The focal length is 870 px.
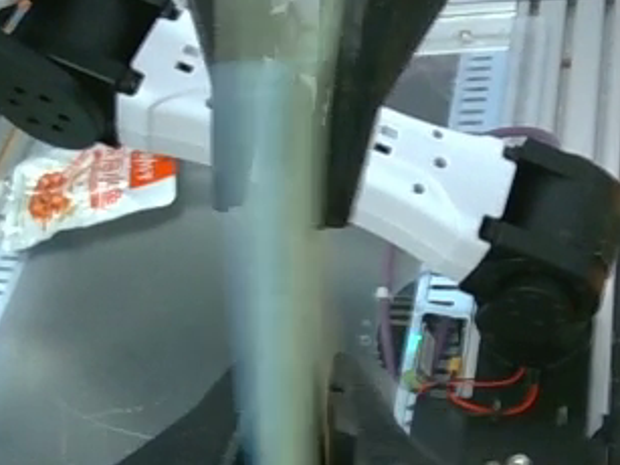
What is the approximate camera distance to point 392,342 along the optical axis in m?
0.571

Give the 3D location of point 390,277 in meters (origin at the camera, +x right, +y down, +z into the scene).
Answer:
(0.057, 0.032, 0.601)

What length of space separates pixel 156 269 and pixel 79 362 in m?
0.089

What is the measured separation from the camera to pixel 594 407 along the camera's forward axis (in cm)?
50.2

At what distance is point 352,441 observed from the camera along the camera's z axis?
3.92 inches

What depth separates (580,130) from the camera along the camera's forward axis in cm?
62.5

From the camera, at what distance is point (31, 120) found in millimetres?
433

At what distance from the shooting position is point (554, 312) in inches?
16.85

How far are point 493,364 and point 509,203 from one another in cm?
14.0

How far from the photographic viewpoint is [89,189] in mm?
734

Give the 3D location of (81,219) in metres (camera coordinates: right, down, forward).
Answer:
(-0.185, -0.010, 0.716)

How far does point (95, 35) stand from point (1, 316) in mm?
351

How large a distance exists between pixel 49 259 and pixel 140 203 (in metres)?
0.088

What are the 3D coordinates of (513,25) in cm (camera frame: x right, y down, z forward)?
(16.6, -16.8, 70.5)

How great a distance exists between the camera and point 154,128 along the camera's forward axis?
42.7 centimetres

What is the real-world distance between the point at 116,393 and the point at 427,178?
309mm

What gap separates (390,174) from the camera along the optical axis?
418 millimetres
